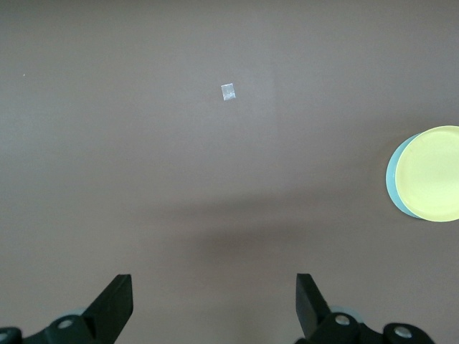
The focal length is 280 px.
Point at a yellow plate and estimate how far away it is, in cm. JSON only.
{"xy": [430, 173], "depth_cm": 54.2}
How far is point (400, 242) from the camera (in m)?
0.579
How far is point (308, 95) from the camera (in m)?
0.547
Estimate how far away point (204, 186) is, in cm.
58.0
